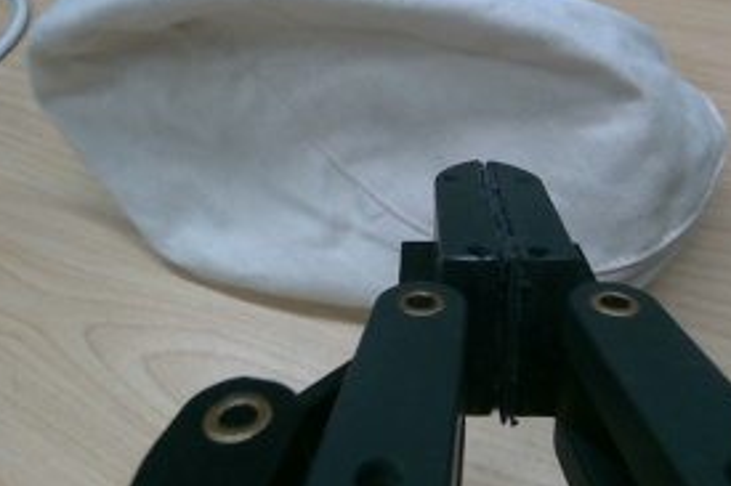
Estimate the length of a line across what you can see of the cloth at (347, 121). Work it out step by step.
True size: about 22.5 cm
Endpoints: (38, 21), (683, 230)
Apparent size = sqrt((683 - 38)^2 + (230 - 21)^2) = 678 px
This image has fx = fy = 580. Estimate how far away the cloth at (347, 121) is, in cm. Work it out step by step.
Distance = focal length * true size / apparent size = 580 * 22.5 / 678 = 19.2 cm
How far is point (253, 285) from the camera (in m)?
0.204
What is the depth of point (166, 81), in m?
0.200
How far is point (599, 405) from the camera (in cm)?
6.2
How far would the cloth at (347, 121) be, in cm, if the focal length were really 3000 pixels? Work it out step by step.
Distance = focal length * true size / apparent size = 3000 * 22.5 / 678 = 99.6 cm
